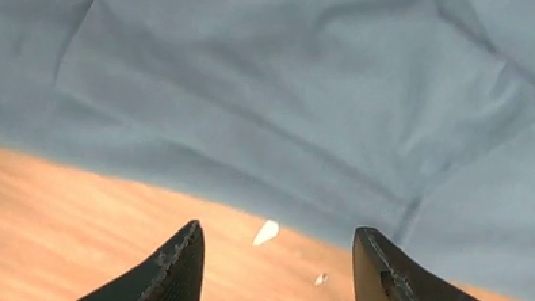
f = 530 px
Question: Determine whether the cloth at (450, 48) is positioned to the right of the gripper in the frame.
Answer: Yes

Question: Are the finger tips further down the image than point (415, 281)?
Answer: No

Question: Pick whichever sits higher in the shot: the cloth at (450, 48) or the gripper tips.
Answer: The cloth at (450, 48)

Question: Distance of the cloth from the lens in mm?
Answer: 257 millimeters

